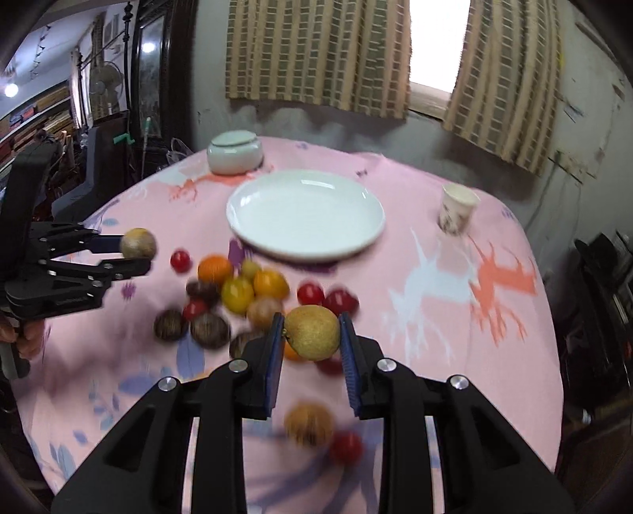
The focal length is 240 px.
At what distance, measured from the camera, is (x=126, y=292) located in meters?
0.265

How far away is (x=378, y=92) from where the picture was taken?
0.756 m

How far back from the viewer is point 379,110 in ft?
2.612

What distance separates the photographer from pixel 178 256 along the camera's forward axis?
29.3cm

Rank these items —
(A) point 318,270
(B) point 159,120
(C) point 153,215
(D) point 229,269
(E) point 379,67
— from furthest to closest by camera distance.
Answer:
(B) point 159,120 > (E) point 379,67 > (C) point 153,215 > (A) point 318,270 > (D) point 229,269

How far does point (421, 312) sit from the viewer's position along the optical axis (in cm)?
27.8

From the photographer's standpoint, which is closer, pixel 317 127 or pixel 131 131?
pixel 317 127

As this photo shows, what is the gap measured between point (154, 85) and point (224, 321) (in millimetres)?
1639

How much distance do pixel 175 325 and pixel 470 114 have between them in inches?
41.09

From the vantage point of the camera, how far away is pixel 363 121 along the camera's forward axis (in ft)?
3.135

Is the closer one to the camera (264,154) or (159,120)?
(264,154)

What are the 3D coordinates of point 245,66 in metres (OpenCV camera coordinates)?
(-0.350, -0.987, 0.930)

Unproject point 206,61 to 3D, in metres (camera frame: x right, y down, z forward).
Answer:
(-0.645, -1.185, 1.000)

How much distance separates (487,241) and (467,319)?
8.77 inches

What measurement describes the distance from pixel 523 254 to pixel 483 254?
0.125m

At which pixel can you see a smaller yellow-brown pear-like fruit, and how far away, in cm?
(312,332), 10.3 cm

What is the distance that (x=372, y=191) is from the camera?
484 millimetres

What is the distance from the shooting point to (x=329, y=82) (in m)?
0.830
